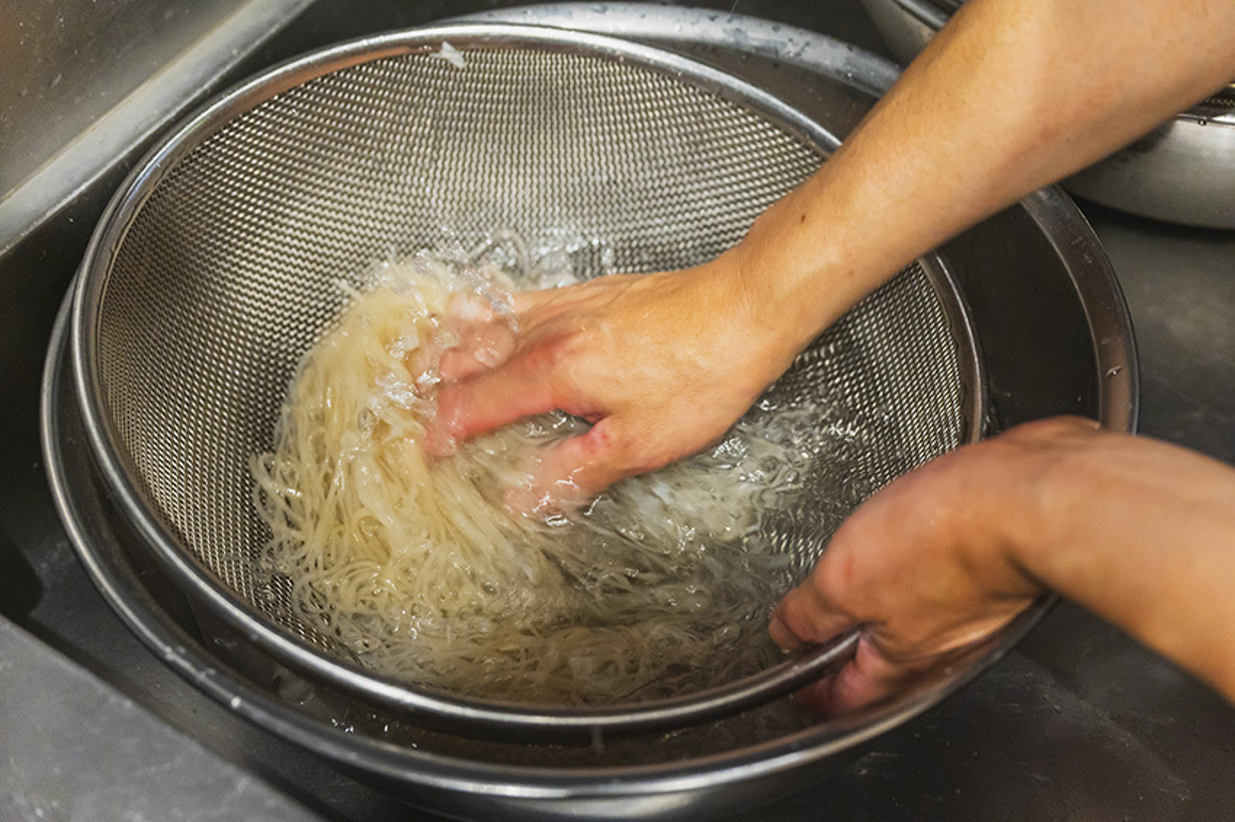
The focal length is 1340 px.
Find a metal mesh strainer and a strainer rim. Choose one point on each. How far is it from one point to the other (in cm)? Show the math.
Metal mesh strainer: pixel (422, 186), depth ~ 62.4 cm
Strainer rim: pixel (215, 587), depth ~ 46.1 cm
Offset in the image plane ~ 17.2 cm
Depth offset = 62.4 - 46.1 = 16.3 cm
Distance = sqrt(offset in the image plane**2 + depth offset**2) = sqrt(17.2**2 + 16.3**2) = 23.7 cm
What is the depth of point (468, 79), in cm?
60.4
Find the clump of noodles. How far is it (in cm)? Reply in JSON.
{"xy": [491, 559], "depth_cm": 57.4}
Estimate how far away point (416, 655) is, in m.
0.539
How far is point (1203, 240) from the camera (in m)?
0.655
